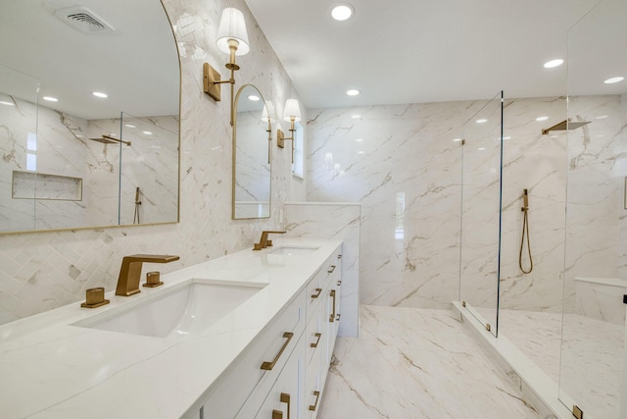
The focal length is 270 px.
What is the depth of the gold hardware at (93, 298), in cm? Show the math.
Opposite edges: (81, 303), (108, 303)
Physical size ~ 7.5 cm
Size in the image = 108 - 81 = 27 px
Depth = focal length * physical size / size in the image = 270 * 7.5 / 27 = 75.0 cm
